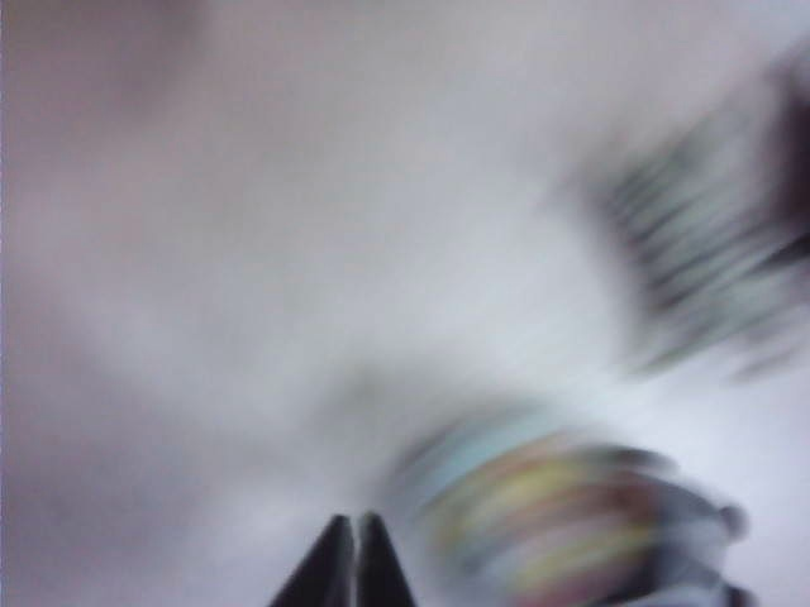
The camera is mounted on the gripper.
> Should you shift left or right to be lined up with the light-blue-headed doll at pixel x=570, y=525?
right
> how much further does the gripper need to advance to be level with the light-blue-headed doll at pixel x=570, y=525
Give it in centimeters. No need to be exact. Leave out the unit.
2
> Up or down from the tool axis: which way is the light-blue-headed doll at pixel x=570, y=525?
down
